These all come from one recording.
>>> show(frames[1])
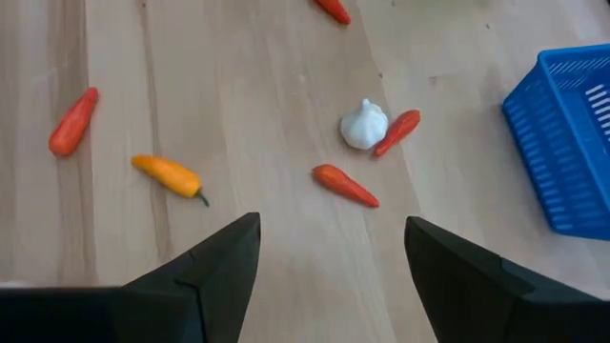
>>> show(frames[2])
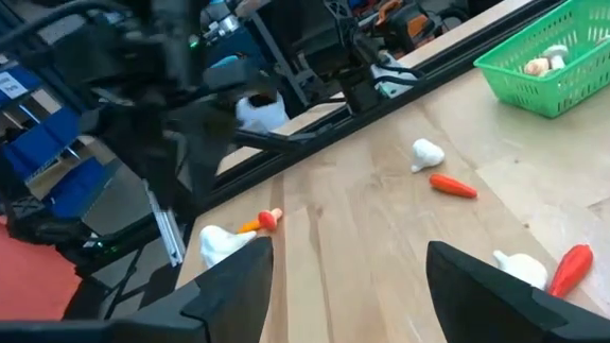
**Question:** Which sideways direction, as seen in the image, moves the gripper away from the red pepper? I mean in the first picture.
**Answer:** Right.

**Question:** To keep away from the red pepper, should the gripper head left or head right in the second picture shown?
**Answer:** Left.

